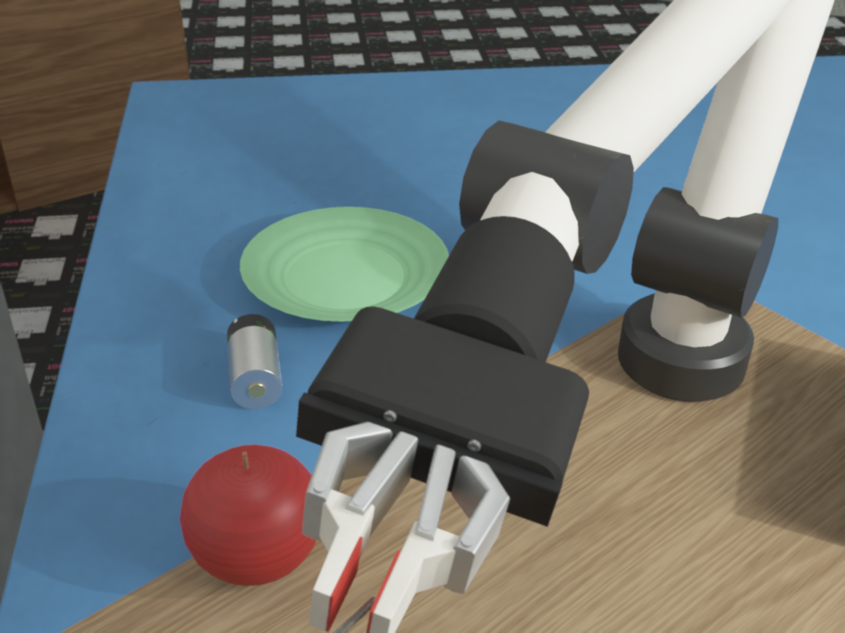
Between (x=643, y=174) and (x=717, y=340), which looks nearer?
(x=717, y=340)

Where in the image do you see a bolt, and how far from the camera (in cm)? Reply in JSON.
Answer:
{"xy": [355, 616], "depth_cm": 33.2}

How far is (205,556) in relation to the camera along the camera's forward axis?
0.51 m

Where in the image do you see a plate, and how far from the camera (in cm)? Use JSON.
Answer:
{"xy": [342, 262], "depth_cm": 78.8}

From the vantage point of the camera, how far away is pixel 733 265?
603 millimetres

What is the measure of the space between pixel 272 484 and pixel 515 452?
0.18 m

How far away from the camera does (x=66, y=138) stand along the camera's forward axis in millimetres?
2208

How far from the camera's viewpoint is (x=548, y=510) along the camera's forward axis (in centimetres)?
37.9

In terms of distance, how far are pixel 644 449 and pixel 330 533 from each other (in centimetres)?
32.2

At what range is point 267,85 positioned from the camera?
1.07 meters

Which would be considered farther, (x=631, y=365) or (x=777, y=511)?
(x=631, y=365)

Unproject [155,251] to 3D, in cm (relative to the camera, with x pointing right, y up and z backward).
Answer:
(-21.3, 5.2, -80.4)

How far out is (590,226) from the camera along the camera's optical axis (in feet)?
1.67

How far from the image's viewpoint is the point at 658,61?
543 millimetres

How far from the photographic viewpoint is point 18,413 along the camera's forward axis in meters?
1.25

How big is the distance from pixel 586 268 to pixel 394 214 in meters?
0.32

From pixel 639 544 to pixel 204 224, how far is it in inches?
17.98

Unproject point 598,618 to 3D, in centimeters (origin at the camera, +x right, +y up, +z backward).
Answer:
(9.2, -15.8, -52.6)
